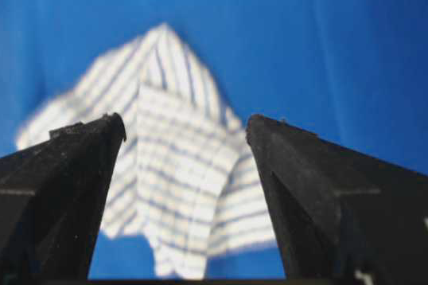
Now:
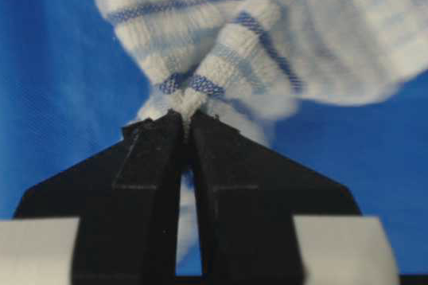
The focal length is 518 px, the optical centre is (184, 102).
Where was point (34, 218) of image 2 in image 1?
on the gripper
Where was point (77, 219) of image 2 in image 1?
on the gripper
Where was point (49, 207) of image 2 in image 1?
on the gripper
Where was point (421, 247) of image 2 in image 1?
out of view
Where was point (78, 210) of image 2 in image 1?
on the gripper
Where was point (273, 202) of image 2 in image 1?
on the gripper
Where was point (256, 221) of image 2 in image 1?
on the gripper
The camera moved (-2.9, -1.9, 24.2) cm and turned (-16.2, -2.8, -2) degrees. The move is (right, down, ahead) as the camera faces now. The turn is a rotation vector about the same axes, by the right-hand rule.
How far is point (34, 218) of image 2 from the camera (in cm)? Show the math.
Same point in image 1: it moves with the camera, so can't triangulate
Depth by eye ~ 8.0 cm
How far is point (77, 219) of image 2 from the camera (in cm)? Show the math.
Same point in image 1: it moves with the camera, so can't triangulate
Depth by eye ~ 8.0 cm
